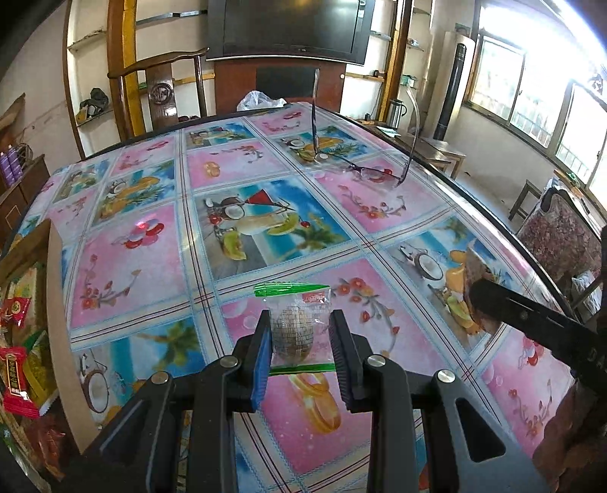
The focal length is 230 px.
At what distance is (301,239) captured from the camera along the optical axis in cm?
20.8

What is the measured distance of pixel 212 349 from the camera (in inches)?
5.27

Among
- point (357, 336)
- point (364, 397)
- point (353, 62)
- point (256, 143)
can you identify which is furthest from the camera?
point (353, 62)

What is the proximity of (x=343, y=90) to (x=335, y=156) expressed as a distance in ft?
5.942

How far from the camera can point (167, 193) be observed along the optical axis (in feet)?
0.806

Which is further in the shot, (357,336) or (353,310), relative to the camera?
(353,310)

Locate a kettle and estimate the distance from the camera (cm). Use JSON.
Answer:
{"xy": [396, 110], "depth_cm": 176.9}

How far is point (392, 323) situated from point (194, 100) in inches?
63.83

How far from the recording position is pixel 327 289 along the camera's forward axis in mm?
119

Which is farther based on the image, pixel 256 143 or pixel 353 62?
pixel 353 62

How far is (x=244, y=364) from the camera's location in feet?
0.253

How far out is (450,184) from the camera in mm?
312

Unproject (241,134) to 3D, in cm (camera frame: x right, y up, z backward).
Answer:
(-11.6, 23.0, -39.0)

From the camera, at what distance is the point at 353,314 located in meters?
0.162

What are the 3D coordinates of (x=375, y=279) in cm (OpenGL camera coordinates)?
(5.9, -2.0, -18.4)

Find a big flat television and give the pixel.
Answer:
(290, 28)

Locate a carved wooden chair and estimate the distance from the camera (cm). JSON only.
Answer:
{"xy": [159, 91], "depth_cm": 67.0}

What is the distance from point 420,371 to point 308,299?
0.100 meters

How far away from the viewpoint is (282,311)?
4.28 inches

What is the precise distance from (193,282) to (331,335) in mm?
117
